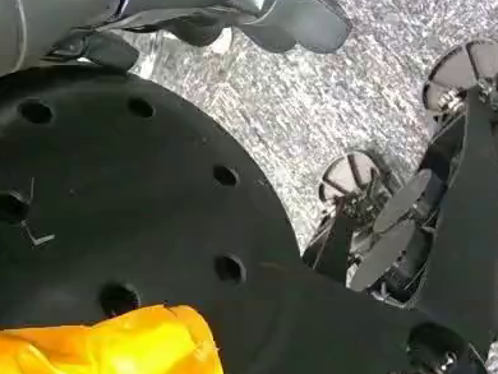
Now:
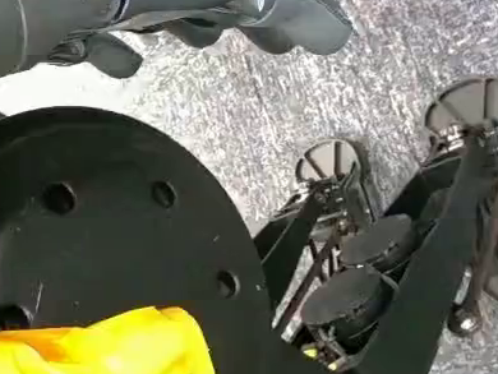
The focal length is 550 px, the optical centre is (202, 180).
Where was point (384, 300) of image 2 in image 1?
[427, 243]
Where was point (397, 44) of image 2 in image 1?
[373, 46]
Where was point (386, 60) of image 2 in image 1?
[368, 65]
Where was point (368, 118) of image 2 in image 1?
[371, 123]
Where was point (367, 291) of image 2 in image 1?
[405, 241]
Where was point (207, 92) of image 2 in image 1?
hidden
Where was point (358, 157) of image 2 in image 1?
[374, 163]
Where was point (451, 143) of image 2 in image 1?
[453, 109]
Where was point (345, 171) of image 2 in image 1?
[366, 180]
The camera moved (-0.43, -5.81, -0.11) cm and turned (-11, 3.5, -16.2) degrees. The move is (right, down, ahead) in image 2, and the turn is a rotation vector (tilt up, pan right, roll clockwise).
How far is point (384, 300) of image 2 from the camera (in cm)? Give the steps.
In image 1: (427, 243)
Lens distortion: small
Without the rotation = (427, 243) rotated by (11, -3.5, 16.2) degrees = (375, 192)
Parallax in y = 192 - 300 = -108 px
Pixels from centre = 192 - 180 = 12 px
Depth = (focal length · move down - pixels from centre · move ahead) / parallax = (550 · (-5.81) - 12 · (-0.11)) / (-108) = (-3195.5 - (-1.32)) / (-108) = -3194.18 / (-108) = 29.6 cm
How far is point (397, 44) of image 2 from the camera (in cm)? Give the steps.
In image 1: (373, 46)
Lens distortion: small
Without the rotation = (373, 46) rotated by (11, -3.5, 16.2) degrees = (393, -15)
Parallax in y = -15 - 44 = -59 px
Pixels from centre = -15 - 180 = -195 px
Depth = (focal length · move down - pixels from centre · move ahead) / parallax = (550 · (-5.81) - (-195) · (-0.11)) / (-59) = (-3195.5 - 21.45) / (-59) = -3216.95 / (-59) = 54.5 cm
